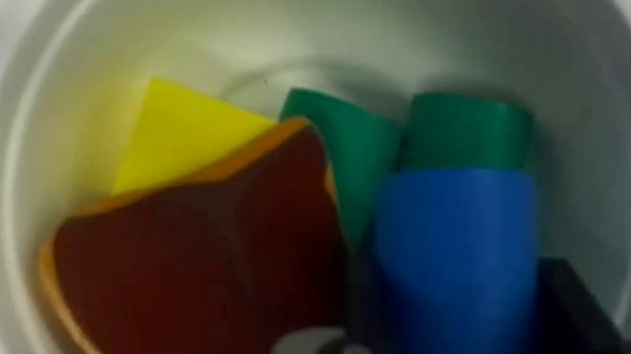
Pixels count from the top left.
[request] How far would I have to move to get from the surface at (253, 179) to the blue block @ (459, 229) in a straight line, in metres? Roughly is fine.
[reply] approx. 0.05 metres
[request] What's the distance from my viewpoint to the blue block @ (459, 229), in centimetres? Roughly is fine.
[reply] approx. 15 centimetres
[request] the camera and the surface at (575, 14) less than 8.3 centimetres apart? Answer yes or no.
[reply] no
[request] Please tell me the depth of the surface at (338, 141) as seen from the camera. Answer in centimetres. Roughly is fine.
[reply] approx. 21 centimetres
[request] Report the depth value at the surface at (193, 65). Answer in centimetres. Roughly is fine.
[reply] approx. 22 centimetres
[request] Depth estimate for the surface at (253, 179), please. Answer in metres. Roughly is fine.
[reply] approx. 0.18 metres
